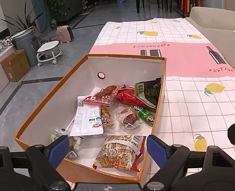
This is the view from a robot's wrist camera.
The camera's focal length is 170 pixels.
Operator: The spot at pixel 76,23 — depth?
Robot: The camera is 115.8 inches from the spot at pixel 76,23.
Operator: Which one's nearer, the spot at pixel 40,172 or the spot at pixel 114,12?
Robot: The spot at pixel 40,172 is nearer.
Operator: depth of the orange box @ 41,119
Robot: Roughly 11.3 inches from the viewpoint.
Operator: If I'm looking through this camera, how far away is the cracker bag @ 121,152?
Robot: 10.8 inches from the camera.
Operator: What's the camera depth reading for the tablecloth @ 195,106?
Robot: It's about 15.7 inches away.
